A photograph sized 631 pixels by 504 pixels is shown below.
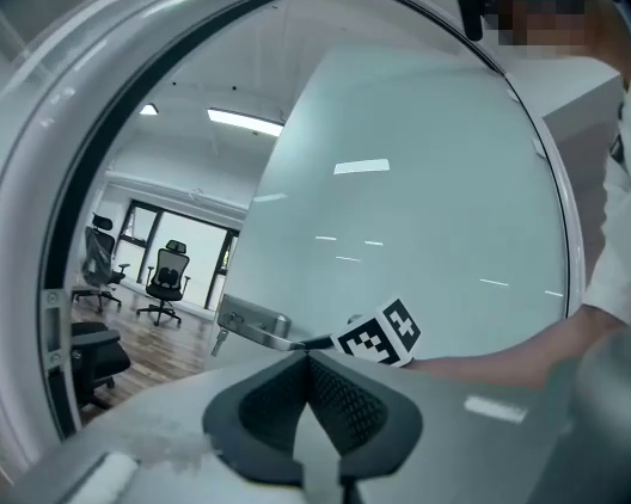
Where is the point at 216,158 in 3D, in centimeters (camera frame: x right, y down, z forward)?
(-181.1, -177.7, 288.4)

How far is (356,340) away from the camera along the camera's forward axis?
0.17 m

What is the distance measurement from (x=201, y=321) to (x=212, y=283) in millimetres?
763

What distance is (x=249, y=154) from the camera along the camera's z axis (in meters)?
3.04

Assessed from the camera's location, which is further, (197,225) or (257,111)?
(197,225)

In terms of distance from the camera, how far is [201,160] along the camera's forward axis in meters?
2.81

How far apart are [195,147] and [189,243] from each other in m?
1.88

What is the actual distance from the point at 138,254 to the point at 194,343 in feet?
7.86

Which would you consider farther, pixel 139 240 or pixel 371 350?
pixel 139 240

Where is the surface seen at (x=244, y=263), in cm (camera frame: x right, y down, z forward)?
(-15.7, 2.5, 38.1)

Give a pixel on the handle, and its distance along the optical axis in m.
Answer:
[255, 325], 0.319 m

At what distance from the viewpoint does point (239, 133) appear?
2.56 m

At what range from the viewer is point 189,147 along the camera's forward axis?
9.035ft

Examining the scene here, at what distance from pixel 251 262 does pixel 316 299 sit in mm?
163

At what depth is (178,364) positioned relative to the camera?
4.017ft

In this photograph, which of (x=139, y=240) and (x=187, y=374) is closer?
(x=187, y=374)

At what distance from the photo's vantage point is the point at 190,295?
2.82 meters

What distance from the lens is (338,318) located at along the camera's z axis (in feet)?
1.03
